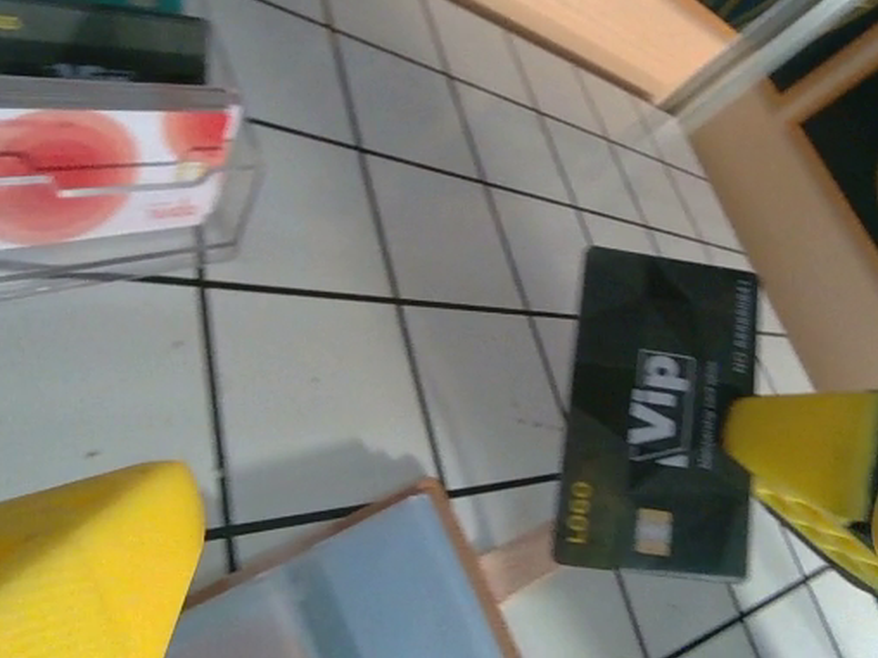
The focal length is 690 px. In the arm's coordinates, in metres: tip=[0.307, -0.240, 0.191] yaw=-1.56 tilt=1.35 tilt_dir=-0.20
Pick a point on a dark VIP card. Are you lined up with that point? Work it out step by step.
Dark VIP card: pixel (659, 427)
Where the gripper would land if lowered vertically: below the image
Offset right in the image ≈ 0.076 m
Offset up in the image ≈ 0.057 m
Image right, in the arm's axes = (cos(yaw), sin(yaw)) = (cos(-1.56), sin(-1.56)) = (0.011, -1.000)
Image up, in the arm's axes = (-sin(yaw), cos(yaw)) = (1.000, 0.011)
Move = offset right × image right + offset up × image up = 0.076 × (0.011, -1.000) + 0.057 × (1.000, 0.011) = (0.058, -0.075) m
Goal = tip + move = (0.307, -0.240) + (0.058, -0.075) = (0.365, -0.315) m
Distance to move = √(0.058² + (-0.075)²) = 0.095 m
Lined up (within 0.02 m)? 0.095 ≥ 0.02, so no
